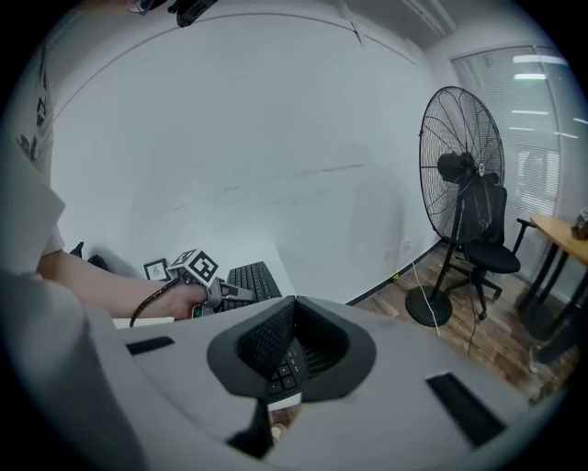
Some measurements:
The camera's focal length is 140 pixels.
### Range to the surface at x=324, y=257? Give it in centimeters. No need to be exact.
82 cm

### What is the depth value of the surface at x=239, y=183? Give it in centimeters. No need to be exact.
56 cm

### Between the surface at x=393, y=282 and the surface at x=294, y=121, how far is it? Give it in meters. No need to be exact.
1.57 m

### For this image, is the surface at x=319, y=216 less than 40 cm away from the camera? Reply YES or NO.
NO

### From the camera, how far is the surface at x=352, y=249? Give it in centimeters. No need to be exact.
88 cm

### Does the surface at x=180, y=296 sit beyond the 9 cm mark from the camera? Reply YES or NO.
YES

